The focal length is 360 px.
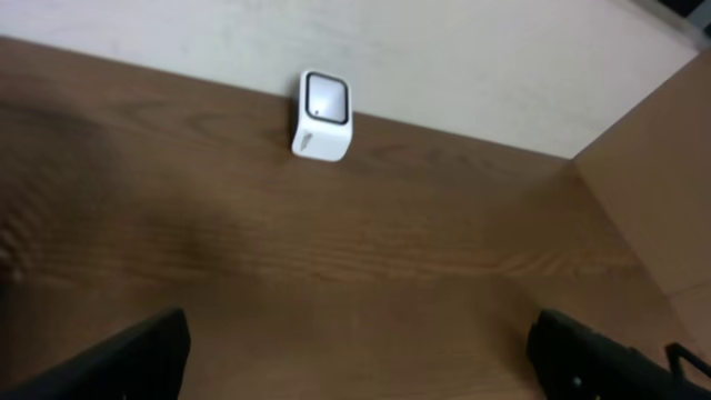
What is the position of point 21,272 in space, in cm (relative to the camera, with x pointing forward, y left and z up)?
(32.9, 31.0, -6.7)

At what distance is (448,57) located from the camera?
0.647 meters

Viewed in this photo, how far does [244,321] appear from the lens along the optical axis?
390mm

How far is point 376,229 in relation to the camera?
1.807 feet

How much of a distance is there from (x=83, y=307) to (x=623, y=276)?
0.960 m

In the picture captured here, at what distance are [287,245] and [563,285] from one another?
0.532 meters

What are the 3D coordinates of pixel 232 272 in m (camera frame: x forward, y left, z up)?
(0.415, 0.144, -0.083)

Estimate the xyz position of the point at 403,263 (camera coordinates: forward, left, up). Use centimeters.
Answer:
(53.4, -6.8, -9.4)

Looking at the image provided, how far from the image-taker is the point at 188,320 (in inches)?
14.43

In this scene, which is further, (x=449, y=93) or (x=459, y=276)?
(x=449, y=93)

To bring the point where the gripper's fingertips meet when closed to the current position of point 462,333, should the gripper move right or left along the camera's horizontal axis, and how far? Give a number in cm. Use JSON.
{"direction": "right", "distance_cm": 14.9}

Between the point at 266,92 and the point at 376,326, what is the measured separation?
1.385 ft

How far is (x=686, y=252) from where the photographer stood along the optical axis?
78.5 cm

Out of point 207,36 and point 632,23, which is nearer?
point 207,36

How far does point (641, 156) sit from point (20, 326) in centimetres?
115.9

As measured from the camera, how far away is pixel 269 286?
16.75 inches

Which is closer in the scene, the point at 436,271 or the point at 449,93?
the point at 436,271

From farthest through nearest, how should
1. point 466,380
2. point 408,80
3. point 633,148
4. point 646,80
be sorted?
point 633,148, point 646,80, point 408,80, point 466,380

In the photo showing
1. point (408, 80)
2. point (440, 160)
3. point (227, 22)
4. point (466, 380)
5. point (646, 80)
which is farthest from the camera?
point (646, 80)

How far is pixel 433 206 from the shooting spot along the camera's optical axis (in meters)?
0.641

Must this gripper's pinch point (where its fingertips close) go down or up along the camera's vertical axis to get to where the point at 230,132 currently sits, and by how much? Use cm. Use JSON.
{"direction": "up", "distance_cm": 13.4}

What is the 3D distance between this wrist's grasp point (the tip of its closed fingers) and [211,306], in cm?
33.7

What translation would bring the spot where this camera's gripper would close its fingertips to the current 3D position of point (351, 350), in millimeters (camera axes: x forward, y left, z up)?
(329, 6, -143)

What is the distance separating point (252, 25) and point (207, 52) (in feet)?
0.276

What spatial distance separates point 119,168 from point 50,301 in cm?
16.6

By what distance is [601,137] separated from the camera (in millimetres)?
962

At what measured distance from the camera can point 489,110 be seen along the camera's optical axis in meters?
0.788
